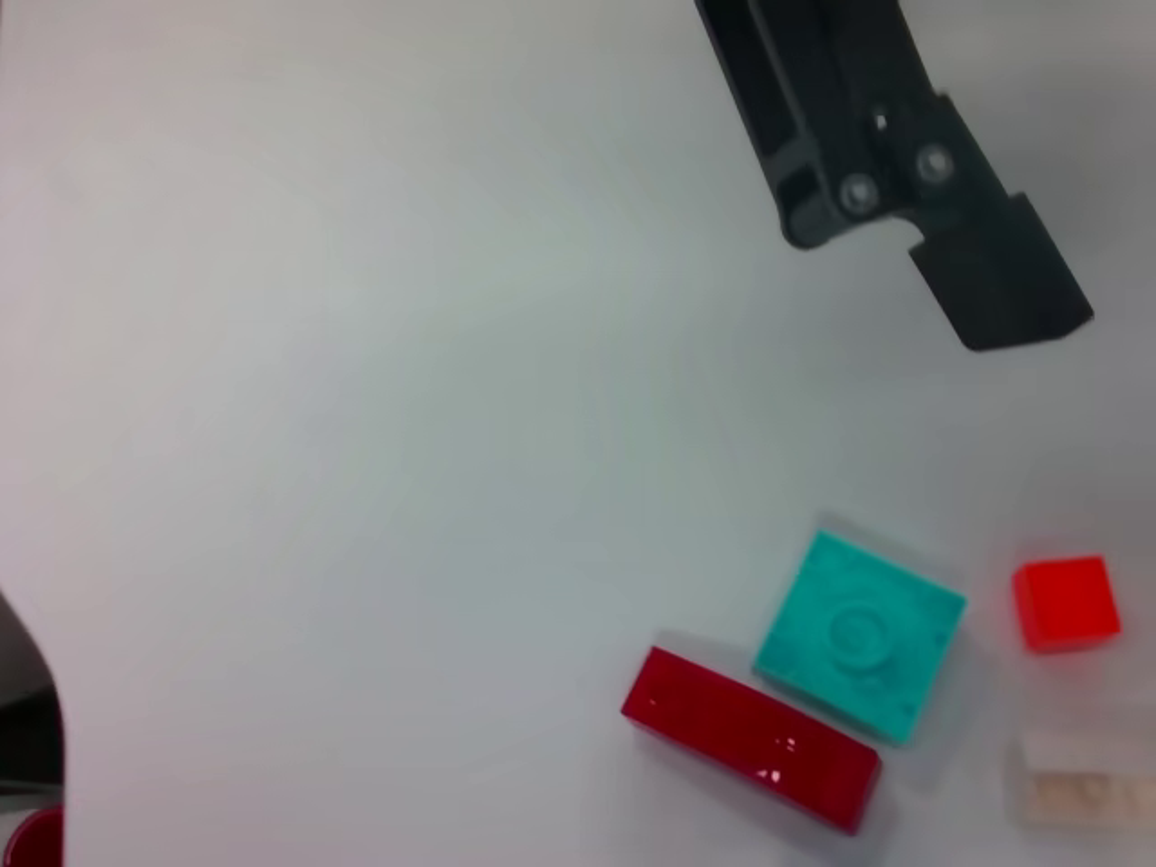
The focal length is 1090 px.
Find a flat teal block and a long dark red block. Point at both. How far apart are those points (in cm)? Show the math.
Flat teal block: pixel (858, 633), depth ≈ 21.5 cm
Long dark red block: pixel (752, 736), depth ≈ 21.0 cm
Gap in the image plane ≈ 2.9 cm
Depth gap = 21.5 - 21.0 = 0.5 cm
Straight-line distance = sqrt(gap in the image plane^2 + depth gap^2) = sqrt(2.9^2 + 0.5^2) = 2.9 cm
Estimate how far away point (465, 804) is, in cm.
21.9
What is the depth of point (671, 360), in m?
0.252
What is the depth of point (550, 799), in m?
0.218
